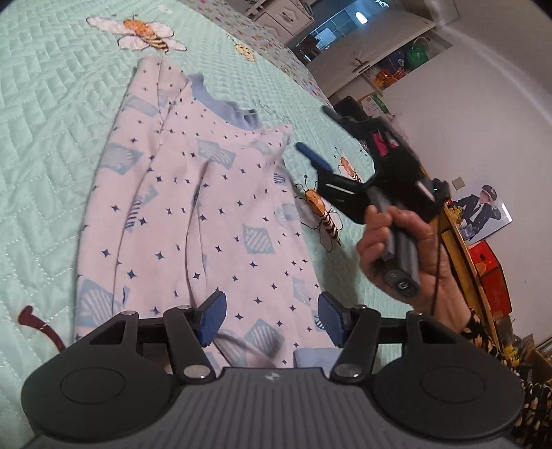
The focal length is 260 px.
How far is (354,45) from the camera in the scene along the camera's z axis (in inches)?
87.76

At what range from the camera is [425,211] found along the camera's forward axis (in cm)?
25.8

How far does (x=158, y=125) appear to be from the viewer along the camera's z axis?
0.596 ft

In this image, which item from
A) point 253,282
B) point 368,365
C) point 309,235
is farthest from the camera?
point 309,235

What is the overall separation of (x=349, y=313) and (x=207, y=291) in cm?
9.0

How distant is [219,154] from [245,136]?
104 mm

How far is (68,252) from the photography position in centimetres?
10.5

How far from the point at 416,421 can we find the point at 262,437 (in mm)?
34

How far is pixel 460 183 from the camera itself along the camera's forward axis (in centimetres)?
153.9

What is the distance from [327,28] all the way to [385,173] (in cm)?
595.0

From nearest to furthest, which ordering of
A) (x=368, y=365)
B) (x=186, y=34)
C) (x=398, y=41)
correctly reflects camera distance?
(x=368, y=365)
(x=186, y=34)
(x=398, y=41)

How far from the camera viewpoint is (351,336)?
0.263 ft

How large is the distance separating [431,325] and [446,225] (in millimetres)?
1381

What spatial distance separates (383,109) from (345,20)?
3993 millimetres

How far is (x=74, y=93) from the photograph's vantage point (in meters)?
0.142

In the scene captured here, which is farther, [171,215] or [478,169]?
[478,169]

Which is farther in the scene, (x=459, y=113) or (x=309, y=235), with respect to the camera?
(x=459, y=113)

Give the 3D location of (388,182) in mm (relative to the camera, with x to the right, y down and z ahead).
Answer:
(133, -59, 267)

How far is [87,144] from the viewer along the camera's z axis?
0.456 ft

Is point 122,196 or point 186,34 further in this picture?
point 186,34

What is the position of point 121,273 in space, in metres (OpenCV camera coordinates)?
(-0.078, 0.020, 0.117)

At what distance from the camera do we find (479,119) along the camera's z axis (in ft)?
4.730

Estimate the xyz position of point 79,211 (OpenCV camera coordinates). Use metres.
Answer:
(-0.113, -0.013, 0.120)
